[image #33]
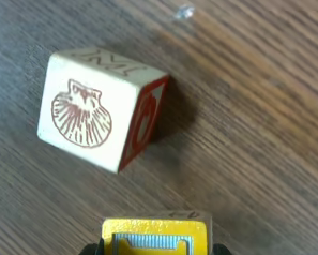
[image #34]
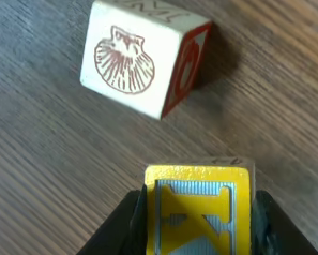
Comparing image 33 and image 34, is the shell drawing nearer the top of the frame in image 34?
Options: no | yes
yes
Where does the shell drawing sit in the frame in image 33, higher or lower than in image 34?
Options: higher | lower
lower
